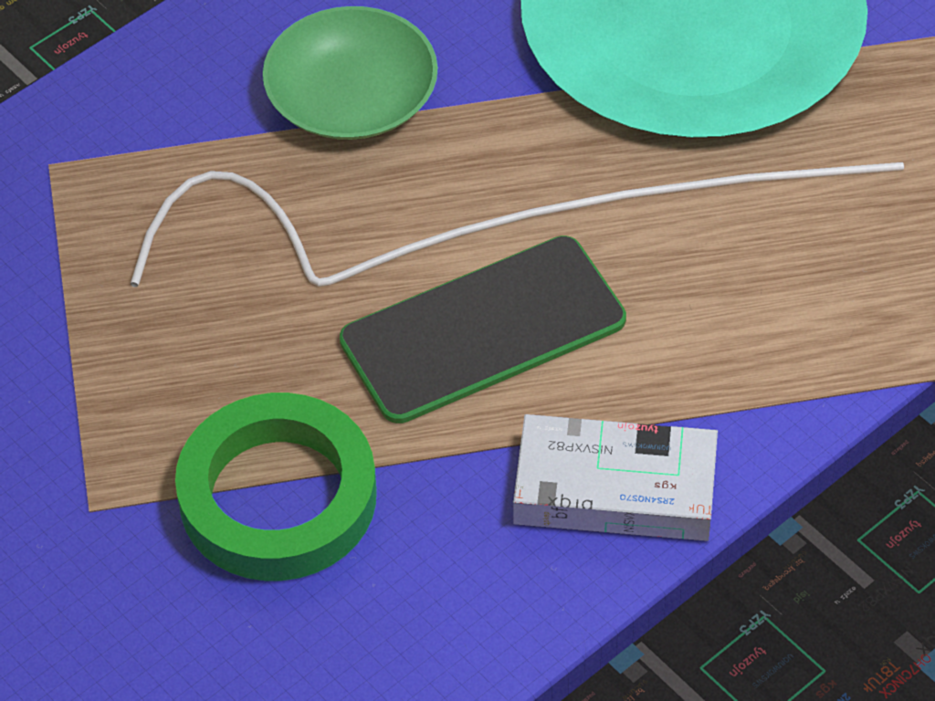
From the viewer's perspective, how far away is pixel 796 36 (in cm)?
184.3

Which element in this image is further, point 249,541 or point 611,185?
point 611,185

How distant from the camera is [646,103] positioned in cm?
180.4

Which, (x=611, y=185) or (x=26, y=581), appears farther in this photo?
(x=611, y=185)

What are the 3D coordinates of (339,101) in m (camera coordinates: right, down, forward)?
(-0.081, -0.157, 1.818)

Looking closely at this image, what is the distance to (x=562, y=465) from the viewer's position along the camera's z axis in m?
1.628

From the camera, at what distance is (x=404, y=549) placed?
1.627m

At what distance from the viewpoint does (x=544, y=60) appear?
181.5cm

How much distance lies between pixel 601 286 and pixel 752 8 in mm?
251

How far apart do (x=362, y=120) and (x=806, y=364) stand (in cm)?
32.6

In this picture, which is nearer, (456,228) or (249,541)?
(249,541)

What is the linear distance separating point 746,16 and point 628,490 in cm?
38.9

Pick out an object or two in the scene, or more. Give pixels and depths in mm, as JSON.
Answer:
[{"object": "phone", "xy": [481, 329], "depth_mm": 1705}, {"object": "box", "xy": [615, 477], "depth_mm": 1622}]

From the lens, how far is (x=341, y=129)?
1803 mm

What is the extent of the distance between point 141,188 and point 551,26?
11.12 inches

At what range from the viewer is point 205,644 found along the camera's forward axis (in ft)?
5.223

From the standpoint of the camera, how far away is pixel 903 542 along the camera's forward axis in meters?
2.591

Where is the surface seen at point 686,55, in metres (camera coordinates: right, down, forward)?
(0.140, -0.188, 1.836)
